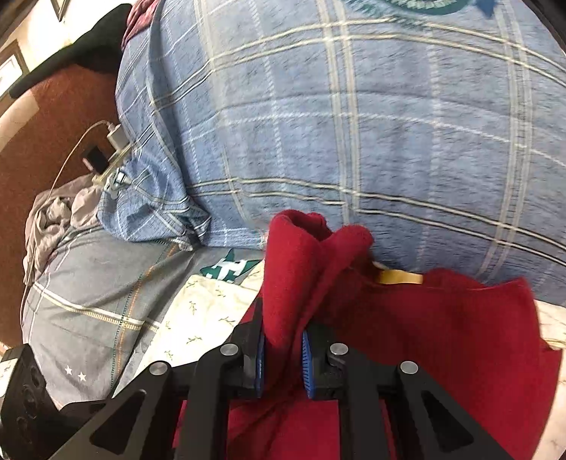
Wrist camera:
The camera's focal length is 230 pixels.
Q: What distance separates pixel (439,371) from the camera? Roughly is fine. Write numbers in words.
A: Twelve centimetres.
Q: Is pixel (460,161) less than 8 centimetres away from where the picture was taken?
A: No.
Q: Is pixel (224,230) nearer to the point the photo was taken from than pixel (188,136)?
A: No.
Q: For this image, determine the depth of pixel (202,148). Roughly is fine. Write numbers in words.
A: Thirty centimetres.
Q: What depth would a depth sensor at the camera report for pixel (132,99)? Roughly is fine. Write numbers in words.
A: Thirty-one centimetres.
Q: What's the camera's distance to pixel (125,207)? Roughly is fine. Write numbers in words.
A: Thirty-four centimetres.
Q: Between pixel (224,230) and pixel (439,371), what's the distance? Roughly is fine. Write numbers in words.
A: Thirty-six centimetres.
